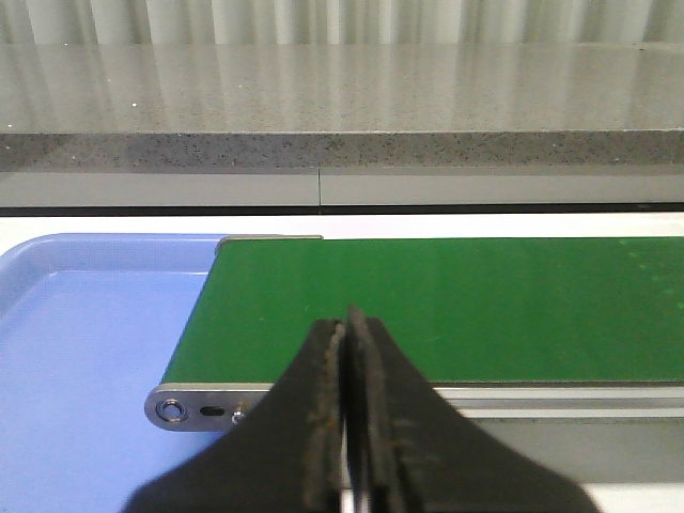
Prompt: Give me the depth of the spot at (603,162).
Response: ~21.4 inches

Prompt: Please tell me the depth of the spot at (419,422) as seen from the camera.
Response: ~2.8 inches

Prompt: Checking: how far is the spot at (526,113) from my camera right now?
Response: ~22.7 inches

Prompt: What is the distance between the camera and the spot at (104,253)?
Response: ~18.4 inches

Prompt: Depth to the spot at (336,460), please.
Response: ~2.4 inches

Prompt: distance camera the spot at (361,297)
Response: ~12.7 inches

